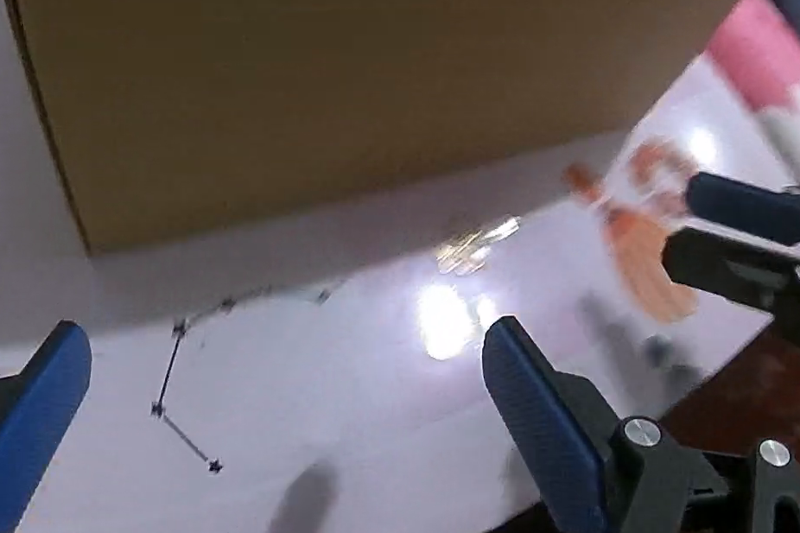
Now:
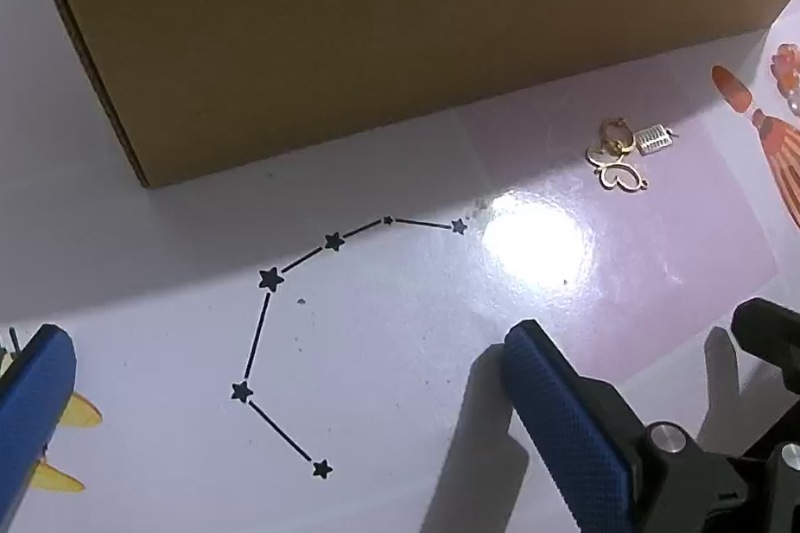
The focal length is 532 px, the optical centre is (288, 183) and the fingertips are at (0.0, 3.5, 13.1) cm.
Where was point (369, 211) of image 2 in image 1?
[256, 281]
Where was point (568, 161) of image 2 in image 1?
[416, 247]
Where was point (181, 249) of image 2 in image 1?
[114, 302]
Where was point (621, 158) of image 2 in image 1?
[464, 246]
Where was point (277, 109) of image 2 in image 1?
[191, 206]
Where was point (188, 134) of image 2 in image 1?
[125, 221]
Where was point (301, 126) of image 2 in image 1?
[208, 217]
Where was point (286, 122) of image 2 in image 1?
[197, 215]
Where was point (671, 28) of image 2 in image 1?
[533, 133]
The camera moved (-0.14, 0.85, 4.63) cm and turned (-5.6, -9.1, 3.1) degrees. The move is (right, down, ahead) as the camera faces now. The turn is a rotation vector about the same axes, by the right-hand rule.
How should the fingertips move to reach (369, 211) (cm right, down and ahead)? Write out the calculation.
Match in image 1: (256, 281)
Lens distortion: small
Corrected for the turn = (256, 281) rotated by (5.6, 9.1, -3.1) degrees = (345, 227)
Shift in x = 345 − 369 = -24 px
Pixels from centre = 345 − 288 = 57 px
Depth = (focal length × move right − pixels from centre × move ahead) / shift = (532 × (-0.14) − 57 × 4.63) / (-24) = (-74.48 − 263.91) / (-24) = -338.39 / (-24) = 14.1 cm
Right of the camera = (x − centre x) × depth / focal length = (369 − 288) × 14.1 / 532 = 2.1 cm
Down from the camera = (y − centre y) × depth / focal length = (211 − 183) × 14.1 / 532 = 0.7 cm
Offset = (right, down, depth) − fingertips = (2.1, 0.7, 14.1) − (0.0, 3.5, 13.1) = (2.1, -2.8, 1.0) cm
Between the fingers? no
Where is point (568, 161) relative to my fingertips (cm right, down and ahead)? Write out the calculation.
Match in image 1: (416, 247)
Lens distortion: too large to triangulate
Depth by eye ≈ 13.9 cm
Right of the camera ≈ 8.1 cm
Down from the camera ≈ -0.6 cm
Offset = (right, down, depth) − fingertips = (8.1, -0.6, 13.9) − (0.0, 3.5, 13.1) = (8.1, -4.1, 0.8) cm
Between the fingers? no
